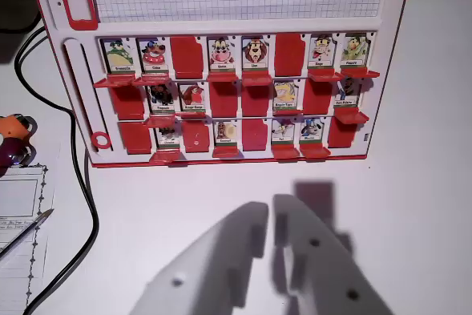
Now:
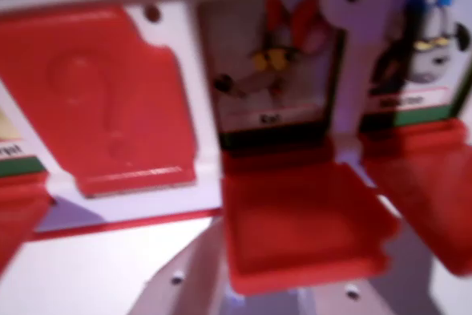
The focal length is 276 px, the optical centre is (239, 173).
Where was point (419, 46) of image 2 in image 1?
[310, 127]
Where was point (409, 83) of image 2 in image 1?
[309, 134]
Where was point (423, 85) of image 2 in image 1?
[313, 134]
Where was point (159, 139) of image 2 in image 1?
[261, 139]
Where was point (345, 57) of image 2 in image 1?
[295, 128]
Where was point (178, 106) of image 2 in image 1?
[266, 133]
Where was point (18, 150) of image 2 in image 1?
[231, 140]
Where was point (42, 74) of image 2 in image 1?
[248, 126]
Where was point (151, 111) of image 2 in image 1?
[261, 134]
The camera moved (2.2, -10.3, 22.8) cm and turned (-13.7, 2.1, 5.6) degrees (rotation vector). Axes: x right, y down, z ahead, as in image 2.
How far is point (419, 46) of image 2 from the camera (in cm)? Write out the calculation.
In image 1: (310, 127)
Lens distortion: small
Without the rotation = (310, 127) rotated by (13.7, -2.1, -5.6) degrees = (296, 49)
Parallax in x = 296 − 419 = -123 px
Pixels from centre = 296 − 239 = 57 px
Depth = (focal length × move right − pixels from centre × move ahead) / parallax = (276 × 2.2 − 57 × 22.8) / (-123) = (607.2 − 1299.6) / (-123) = -692.4 / (-123) = 5.6 cm
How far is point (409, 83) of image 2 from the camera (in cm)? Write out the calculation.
In image 1: (309, 134)
Lens distortion: small
Without the rotation = (309, 134) rotated by (13.7, -2.1, -5.6) degrees = (295, 57)
Parallax in x = 295 − 409 = -114 px
Pixels from centre = 295 − 239 = 56 px
Depth = (focal length × move right − pixels from centre × move ahead) / parallax = (276 × 2.2 − 56 × 22.8) / (-114) = (607.2 − 1276.8) / (-114) = -669.6 / (-114) = 5.9 cm
